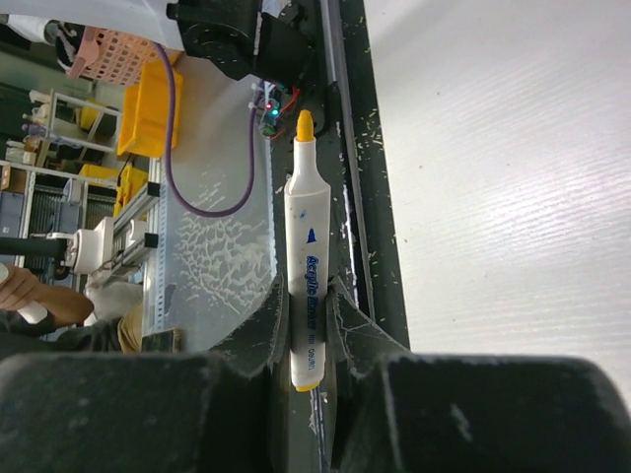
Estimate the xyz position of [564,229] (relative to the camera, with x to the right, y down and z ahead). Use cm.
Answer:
(14.5, -0.5, 22.2)

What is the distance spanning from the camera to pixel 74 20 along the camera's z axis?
1.128ft

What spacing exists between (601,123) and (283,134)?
1.031 feet

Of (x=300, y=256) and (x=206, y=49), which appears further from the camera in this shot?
(x=206, y=49)

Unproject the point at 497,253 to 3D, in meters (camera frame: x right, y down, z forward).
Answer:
(0.119, 0.010, 0.251)

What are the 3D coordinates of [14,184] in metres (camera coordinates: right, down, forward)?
(-2.443, -0.430, 3.090)

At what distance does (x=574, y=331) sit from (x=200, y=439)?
9.27 inches

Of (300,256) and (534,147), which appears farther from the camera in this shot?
(534,147)

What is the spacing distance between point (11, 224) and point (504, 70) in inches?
145.50

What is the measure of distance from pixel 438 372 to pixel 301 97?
1.390 ft

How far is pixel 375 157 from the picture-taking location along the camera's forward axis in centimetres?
36.5

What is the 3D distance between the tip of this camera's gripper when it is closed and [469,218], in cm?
16.5

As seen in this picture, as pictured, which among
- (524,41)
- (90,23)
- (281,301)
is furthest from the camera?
(90,23)

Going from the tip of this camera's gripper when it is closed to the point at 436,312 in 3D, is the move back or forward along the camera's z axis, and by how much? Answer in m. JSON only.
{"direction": "forward", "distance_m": 0.129}

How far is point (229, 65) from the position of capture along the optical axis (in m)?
0.37

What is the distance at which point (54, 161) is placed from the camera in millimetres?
4239

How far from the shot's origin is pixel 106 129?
436.5 cm

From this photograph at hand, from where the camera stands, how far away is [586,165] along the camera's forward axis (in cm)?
21.8

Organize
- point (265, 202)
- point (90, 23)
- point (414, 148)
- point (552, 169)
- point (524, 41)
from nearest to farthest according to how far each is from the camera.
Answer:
point (552, 169) → point (524, 41) → point (414, 148) → point (90, 23) → point (265, 202)

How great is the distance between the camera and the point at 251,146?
19.87 inches

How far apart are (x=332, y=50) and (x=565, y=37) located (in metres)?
0.23

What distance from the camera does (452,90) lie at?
11.51 inches

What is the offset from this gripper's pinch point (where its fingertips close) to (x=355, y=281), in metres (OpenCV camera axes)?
(0.037, 0.022, 0.191)

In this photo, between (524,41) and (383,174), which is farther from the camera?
(383,174)

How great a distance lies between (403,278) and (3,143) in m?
5.04

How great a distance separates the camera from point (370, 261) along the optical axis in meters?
0.35

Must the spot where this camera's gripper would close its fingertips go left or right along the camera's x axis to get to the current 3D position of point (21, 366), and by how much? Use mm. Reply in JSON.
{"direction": "left", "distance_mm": 25}
